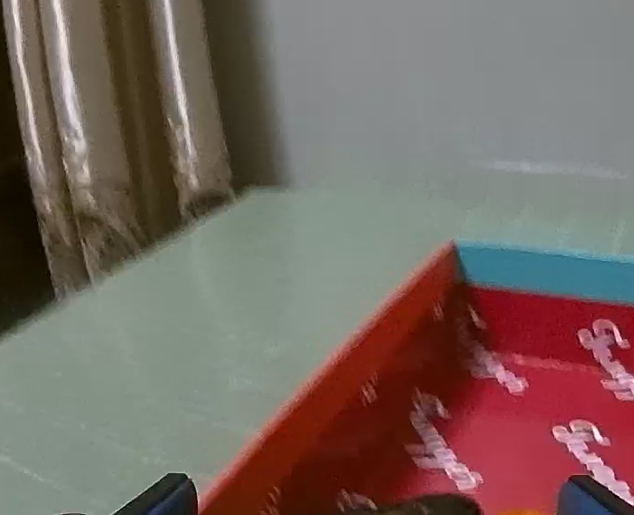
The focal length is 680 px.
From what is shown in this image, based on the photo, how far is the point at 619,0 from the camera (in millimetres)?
472

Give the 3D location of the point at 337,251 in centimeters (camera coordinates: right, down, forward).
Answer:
(1.5, -0.4, 48.0)

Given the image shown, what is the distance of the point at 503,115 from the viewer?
1.839ft

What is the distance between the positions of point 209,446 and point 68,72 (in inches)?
17.99

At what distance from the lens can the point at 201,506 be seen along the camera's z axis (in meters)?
0.162

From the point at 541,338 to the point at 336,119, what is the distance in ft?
1.324

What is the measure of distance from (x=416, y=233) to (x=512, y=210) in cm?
8.7

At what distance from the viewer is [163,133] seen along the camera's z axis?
679 millimetres

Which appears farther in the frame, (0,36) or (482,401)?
(0,36)

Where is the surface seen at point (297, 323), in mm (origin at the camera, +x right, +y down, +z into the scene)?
(-11, 37, 381)

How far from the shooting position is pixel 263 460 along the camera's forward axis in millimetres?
186

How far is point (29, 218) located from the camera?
2.389 feet

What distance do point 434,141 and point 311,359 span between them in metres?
0.327

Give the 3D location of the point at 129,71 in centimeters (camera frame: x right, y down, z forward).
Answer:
(-18.8, -18.7, 64.4)

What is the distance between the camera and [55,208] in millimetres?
655

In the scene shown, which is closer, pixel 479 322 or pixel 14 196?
pixel 479 322

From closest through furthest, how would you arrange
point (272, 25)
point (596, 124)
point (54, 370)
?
point (54, 370) < point (596, 124) < point (272, 25)

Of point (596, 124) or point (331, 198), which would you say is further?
point (331, 198)

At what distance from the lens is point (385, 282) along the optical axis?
0.418m

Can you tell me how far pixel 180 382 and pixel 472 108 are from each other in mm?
368

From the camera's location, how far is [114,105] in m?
0.637

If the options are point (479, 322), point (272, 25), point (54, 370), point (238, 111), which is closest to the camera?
point (479, 322)

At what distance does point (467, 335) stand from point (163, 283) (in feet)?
0.761
